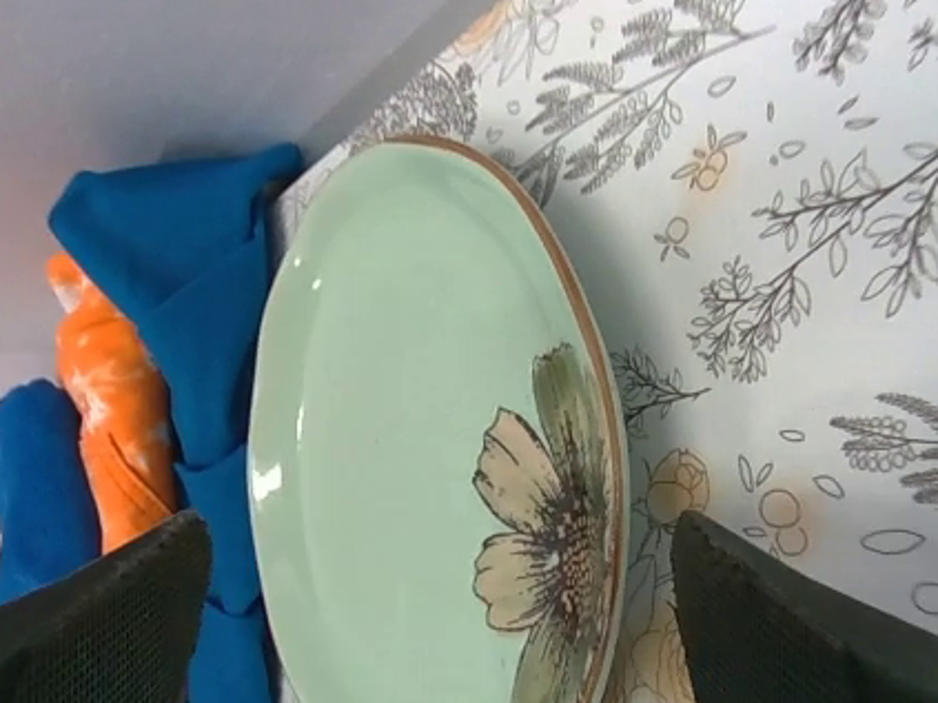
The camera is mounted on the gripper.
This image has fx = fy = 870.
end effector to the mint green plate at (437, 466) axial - 7.9 centimeters
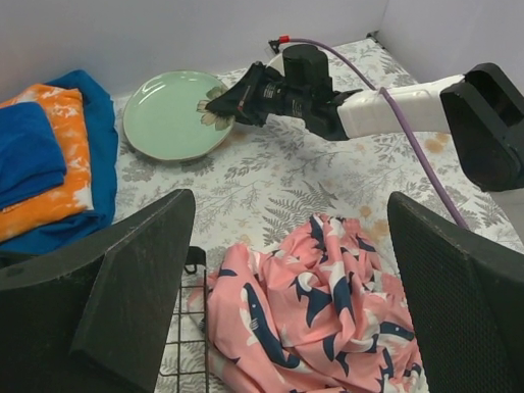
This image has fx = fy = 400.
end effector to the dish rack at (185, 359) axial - 3.1 centimeters
